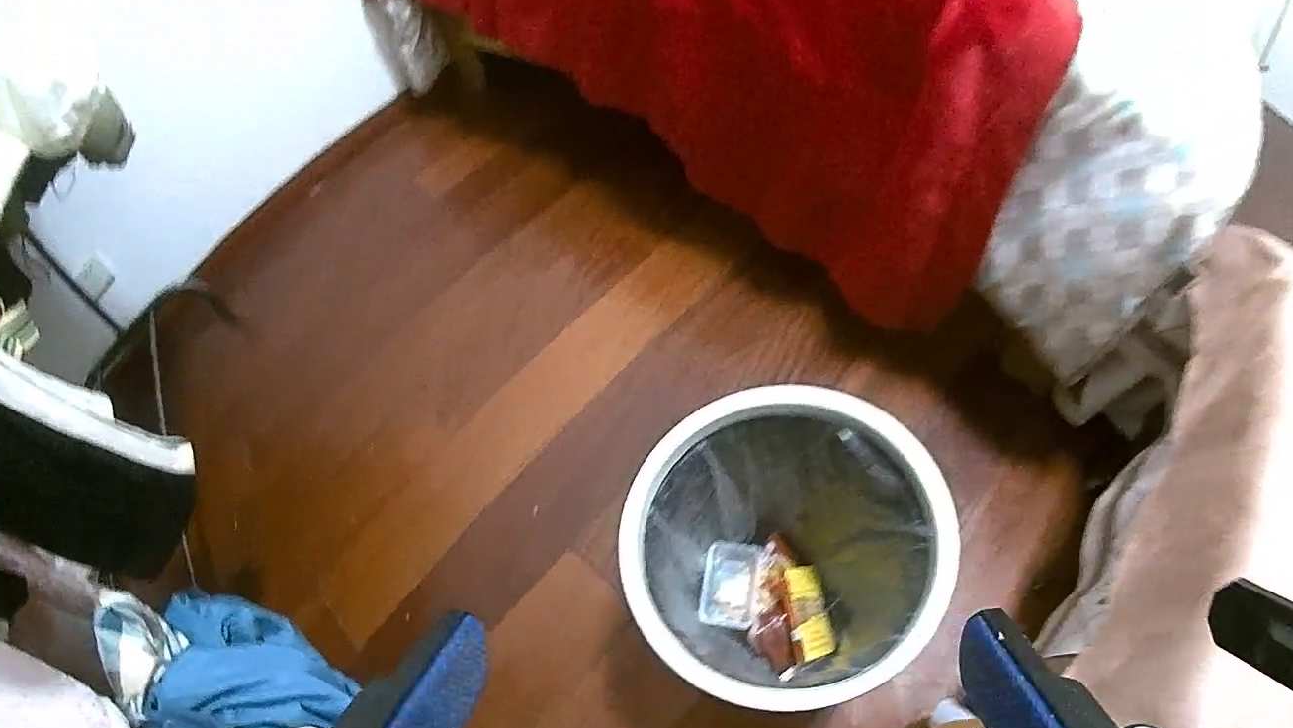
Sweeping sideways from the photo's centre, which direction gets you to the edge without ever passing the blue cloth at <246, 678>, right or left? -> right
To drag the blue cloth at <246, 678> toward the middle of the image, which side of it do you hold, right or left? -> right
